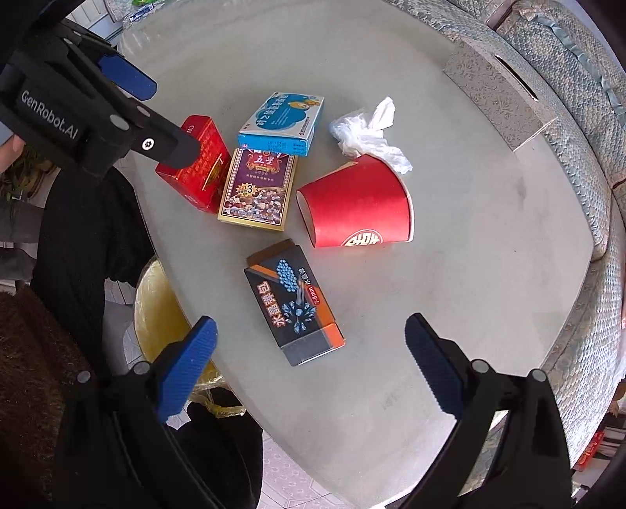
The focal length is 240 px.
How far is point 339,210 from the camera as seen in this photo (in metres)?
0.179

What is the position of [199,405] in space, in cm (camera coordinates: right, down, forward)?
(-25.6, 34.6, 41.6)

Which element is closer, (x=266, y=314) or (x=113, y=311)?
(x=266, y=314)

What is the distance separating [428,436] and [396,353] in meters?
0.124

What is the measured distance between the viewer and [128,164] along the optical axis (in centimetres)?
23.8

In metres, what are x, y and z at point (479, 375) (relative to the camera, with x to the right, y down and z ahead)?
(0.058, 0.043, 0.060)

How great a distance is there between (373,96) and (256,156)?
0.184 m

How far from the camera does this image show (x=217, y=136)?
0.564 ft

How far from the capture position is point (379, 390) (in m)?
0.201

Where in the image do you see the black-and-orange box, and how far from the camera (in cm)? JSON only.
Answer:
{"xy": [294, 302], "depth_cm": 18.7}

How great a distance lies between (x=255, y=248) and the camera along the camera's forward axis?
0.729ft

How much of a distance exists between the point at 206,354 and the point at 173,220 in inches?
7.28

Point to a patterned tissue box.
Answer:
[499,96]

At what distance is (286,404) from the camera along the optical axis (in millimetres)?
197

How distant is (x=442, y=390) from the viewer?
2.75 inches

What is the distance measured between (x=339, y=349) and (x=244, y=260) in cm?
12.1

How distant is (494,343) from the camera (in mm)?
209

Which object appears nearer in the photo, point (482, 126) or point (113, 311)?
point (482, 126)

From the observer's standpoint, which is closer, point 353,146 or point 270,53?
point 353,146
